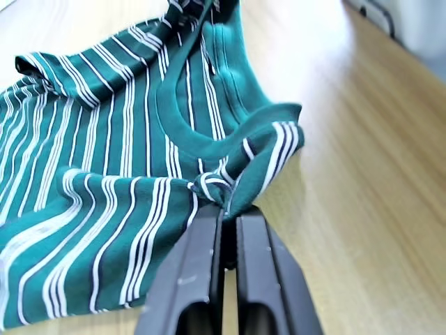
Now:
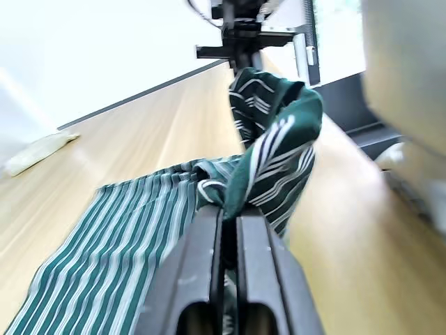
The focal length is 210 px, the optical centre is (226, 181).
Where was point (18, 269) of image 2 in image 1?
out of view
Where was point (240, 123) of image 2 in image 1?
moved
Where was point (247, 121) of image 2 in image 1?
moved
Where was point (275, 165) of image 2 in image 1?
moved
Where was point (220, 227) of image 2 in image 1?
on the gripper
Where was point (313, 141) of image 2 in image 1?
moved
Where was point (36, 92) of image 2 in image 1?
out of view
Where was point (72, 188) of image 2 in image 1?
out of view
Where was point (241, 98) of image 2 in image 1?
moved
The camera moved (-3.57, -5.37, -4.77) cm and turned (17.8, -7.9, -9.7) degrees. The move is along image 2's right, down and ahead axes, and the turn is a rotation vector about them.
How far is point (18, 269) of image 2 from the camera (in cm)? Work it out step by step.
Match in image 1: out of view, so can't triangulate
Estimated depth ≈ 28.3 cm
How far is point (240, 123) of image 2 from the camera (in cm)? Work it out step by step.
Match in image 1: it moved, so can't triangulate
Estimated depth ≈ 15.5 cm
